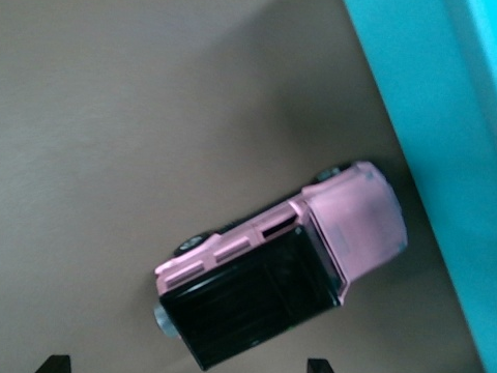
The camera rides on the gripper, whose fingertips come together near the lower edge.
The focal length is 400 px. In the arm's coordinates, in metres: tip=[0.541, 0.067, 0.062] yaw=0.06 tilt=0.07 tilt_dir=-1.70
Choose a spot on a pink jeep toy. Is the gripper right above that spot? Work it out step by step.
Pink jeep toy: pixel (284, 281)
Going straight down, the gripper lands at: (195, 346)
Error right in the image ≈ 0.039 m
Error up in the image ≈ 0.031 m
Image right, in the arm's axes = (cos(yaw), sin(yaw)) = (cos(0.06), sin(0.06)) = (0.998, 0.060)
Image up, in the arm's axes = (-sin(yaw), cos(yaw)) = (-0.060, 0.998)
Move = error right × image right + error up × image up = 0.039 × (0.998, 0.060) + 0.031 × (-0.060, 0.998) = (0.037, 0.033) m
New position = tip + move = (0.541, 0.067) + (0.037, 0.033) = (0.578, 0.100) m
Distance to move = √(0.037² + 0.033²) = 0.050 m
Lined up (within 0.02 m)? 0.050 ≥ 0.02, so no
